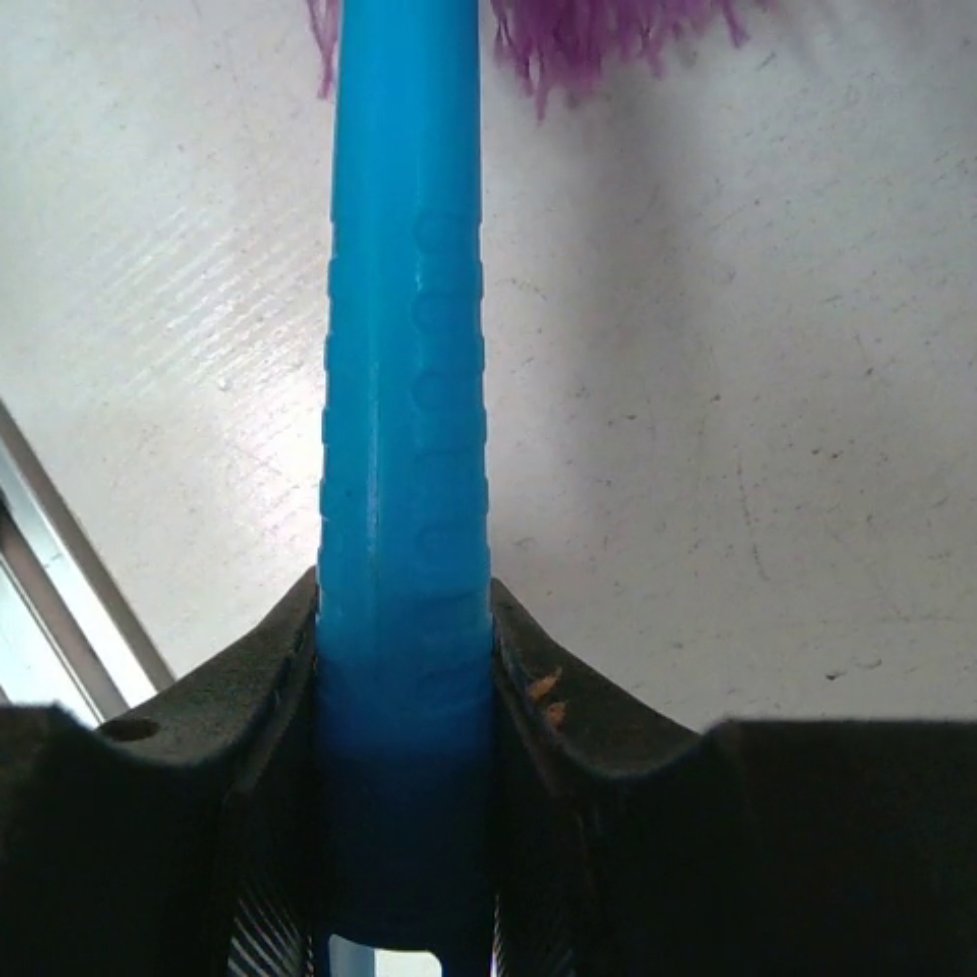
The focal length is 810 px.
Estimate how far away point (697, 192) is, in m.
0.146
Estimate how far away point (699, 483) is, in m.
0.152
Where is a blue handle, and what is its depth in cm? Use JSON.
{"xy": [404, 721], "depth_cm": 9.9}
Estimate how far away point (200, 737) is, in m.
0.073
